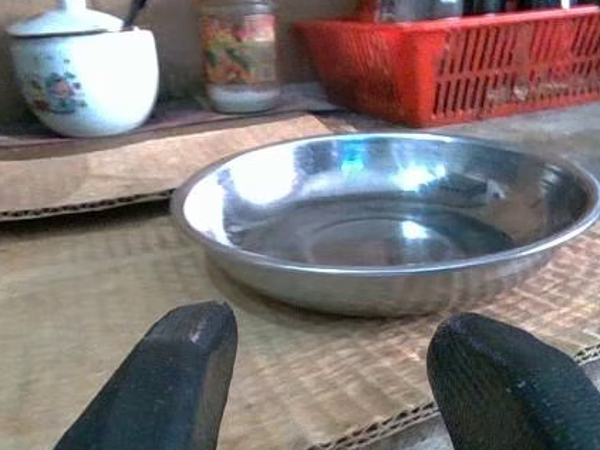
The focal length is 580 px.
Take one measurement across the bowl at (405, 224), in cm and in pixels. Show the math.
Actual size ≈ 13.2 cm
Opposite edges: (179, 224), (592, 224)
Size in the image = 592 - 179 = 413 px
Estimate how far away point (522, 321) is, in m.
0.183
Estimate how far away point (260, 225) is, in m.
0.265
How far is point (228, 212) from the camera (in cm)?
25.3
